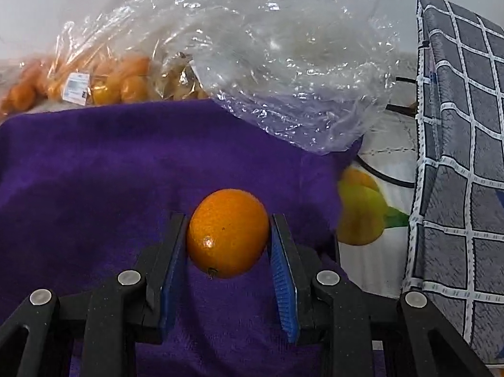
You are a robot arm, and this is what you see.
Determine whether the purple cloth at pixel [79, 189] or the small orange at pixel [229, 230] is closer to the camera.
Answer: The small orange.
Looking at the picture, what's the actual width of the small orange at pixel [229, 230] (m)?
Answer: Maybe 0.030 m.
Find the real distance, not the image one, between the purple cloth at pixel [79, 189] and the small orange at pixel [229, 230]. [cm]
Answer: It's about 17.5 cm.
